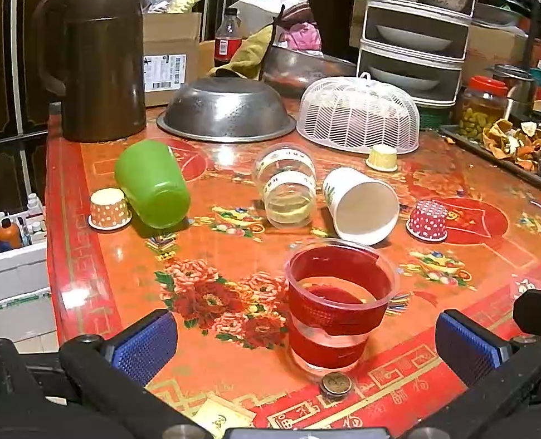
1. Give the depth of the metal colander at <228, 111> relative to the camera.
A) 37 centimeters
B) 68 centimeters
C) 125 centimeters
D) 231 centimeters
B
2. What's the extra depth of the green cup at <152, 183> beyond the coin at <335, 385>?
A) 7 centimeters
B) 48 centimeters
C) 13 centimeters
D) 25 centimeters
C
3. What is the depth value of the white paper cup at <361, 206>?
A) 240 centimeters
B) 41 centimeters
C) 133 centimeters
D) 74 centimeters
B
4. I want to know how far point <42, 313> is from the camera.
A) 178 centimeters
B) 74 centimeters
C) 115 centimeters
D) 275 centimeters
C
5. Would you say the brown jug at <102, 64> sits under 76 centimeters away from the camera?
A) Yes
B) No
A
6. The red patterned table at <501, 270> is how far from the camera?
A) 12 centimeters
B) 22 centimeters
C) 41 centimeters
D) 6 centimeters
C
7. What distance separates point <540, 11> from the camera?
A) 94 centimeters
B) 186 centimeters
A
